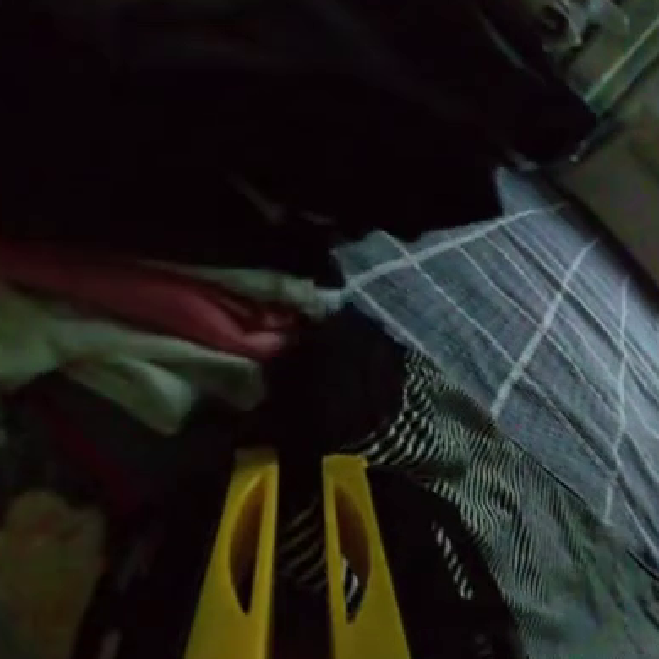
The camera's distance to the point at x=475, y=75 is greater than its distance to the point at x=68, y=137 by 4 centimetres.
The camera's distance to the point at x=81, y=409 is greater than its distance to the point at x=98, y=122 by 5 centimetres.
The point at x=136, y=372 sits 31 centimetres from the camera.
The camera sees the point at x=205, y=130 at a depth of 29 centimetres.
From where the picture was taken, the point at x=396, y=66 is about 29 centimetres away.
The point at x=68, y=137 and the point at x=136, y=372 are 16 centimetres apart.
